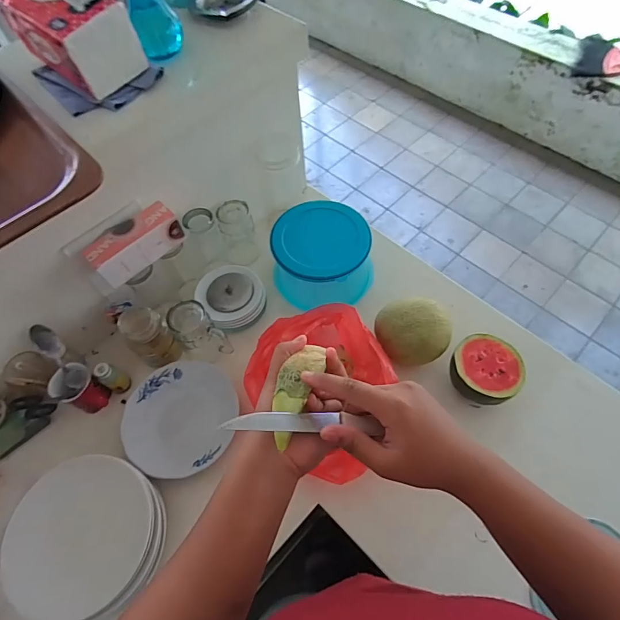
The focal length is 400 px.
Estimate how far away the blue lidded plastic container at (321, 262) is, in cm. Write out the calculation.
Edges: (316, 200), (315, 307)
Real size ≈ 21.9 cm
Size in the image = sqrt((316 - 315)^2 + (307 - 200)^2) = 107 px
Distance from the camera = focal length * real size / size in the image = 400 * 21.9 / 107 = 81.9 cm
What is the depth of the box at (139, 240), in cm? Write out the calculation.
Edges: (94, 271), (175, 214)
Real size ≈ 16.6 cm
Size in the image = sqrt((175 - 94)^2 + (271 - 214)^2) = 99 px
Distance from the camera = focal length * real size / size in the image = 400 * 16.6 / 99 = 67.1 cm
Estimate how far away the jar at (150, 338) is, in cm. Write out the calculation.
Edges: (128, 309), (167, 364)
Real size ≈ 12.4 cm
Size in the image = sqrt((167 - 128)^2 + (364 - 309)^2) = 67 px
Distance from the camera = focal length * real size / size in the image = 400 * 12.4 / 67 = 74.0 cm
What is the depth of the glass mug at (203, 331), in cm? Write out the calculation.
Edges: (178, 302), (217, 360)
Real size ≈ 12.9 cm
Size in the image = sqrt((217 - 178)^2 + (360 - 302)^2) = 70 px
Distance from the camera = focal length * real size / size in the image = 400 * 12.9 / 70 = 73.7 cm
